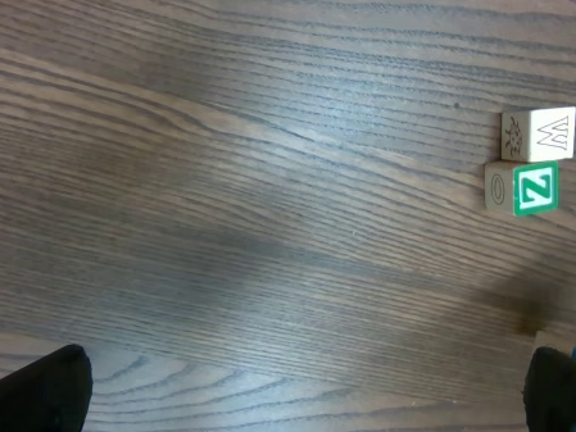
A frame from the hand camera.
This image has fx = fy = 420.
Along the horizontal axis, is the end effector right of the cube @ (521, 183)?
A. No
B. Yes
A.
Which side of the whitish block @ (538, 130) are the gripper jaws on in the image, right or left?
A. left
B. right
A.
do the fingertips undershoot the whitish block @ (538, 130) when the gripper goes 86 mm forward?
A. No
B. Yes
B.
